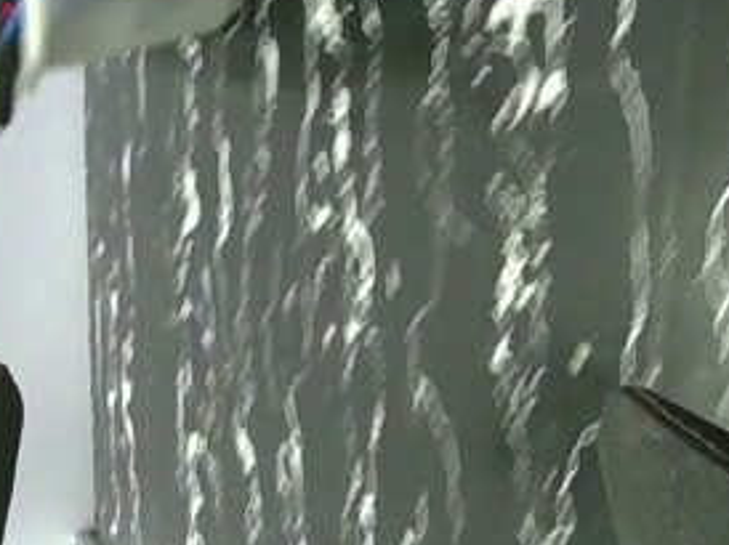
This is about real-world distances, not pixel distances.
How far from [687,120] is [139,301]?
1.577 ft

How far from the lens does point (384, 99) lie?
373 millimetres

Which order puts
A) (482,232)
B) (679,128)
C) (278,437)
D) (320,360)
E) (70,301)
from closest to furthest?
(679,128) < (482,232) < (320,360) < (278,437) < (70,301)

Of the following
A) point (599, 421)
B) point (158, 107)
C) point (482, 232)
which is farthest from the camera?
point (158, 107)

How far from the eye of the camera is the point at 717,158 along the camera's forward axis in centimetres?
24.2

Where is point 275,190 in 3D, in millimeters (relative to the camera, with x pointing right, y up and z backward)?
(-40, 37, -464)

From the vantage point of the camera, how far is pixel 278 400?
1.568 ft

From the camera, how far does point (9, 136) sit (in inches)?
31.28

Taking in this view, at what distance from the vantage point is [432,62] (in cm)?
34.5

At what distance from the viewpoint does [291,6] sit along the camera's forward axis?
436mm

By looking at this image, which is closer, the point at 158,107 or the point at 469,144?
the point at 469,144

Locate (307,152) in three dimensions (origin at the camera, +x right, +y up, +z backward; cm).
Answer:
(-2.4, 5.0, -43.3)

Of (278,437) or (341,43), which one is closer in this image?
(341,43)

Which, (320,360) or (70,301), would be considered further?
(70,301)

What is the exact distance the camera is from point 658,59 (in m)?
0.256

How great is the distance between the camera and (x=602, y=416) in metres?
0.283

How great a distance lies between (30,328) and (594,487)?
641 mm

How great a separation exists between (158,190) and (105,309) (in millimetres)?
166

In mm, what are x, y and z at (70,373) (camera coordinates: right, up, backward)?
(-245, -84, -858)

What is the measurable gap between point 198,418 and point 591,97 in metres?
0.365

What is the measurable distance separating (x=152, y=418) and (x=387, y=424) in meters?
0.308

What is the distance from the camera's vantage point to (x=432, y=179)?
0.350 meters

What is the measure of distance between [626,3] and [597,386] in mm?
100
